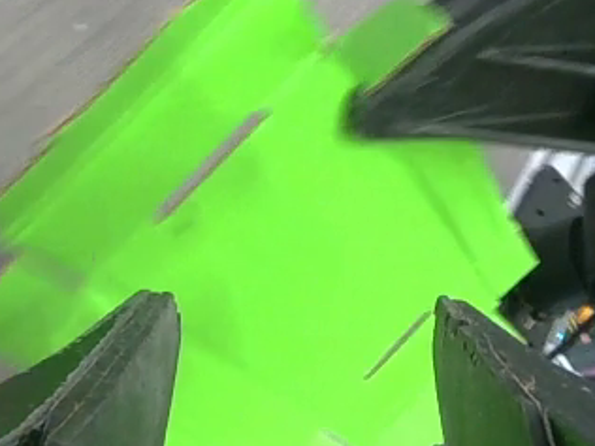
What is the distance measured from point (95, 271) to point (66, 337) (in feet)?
0.054

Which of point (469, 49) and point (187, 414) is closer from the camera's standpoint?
point (469, 49)

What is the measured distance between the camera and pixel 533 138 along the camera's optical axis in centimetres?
20.0

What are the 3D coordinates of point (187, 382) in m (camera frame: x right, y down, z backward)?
(-0.029, 0.043, -0.200)

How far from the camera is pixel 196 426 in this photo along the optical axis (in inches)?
8.29

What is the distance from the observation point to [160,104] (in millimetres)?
149

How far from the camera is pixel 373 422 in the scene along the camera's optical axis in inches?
10.47

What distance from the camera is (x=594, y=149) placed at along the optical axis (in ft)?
0.664

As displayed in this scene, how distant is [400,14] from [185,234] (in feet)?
0.237

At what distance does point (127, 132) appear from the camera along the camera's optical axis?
5.85 inches

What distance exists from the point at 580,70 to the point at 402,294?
89 mm

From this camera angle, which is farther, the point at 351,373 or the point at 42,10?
the point at 42,10

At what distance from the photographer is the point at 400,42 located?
175 mm

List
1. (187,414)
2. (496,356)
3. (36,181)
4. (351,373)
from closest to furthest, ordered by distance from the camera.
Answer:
(496,356) → (36,181) → (187,414) → (351,373)

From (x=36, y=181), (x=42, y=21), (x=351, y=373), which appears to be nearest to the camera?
(x=36, y=181)

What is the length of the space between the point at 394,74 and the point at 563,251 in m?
0.348

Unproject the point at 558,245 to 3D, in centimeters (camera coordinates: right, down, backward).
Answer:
(17.5, 1.5, -48.9)

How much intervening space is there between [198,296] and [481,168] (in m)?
0.097

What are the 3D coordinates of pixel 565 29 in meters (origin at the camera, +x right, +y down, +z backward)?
(0.068, -0.049, -0.183)

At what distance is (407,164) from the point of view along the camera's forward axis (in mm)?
208

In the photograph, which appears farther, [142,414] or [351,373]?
[351,373]

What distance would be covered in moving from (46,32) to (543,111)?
30.6 centimetres

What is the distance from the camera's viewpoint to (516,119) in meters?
0.199
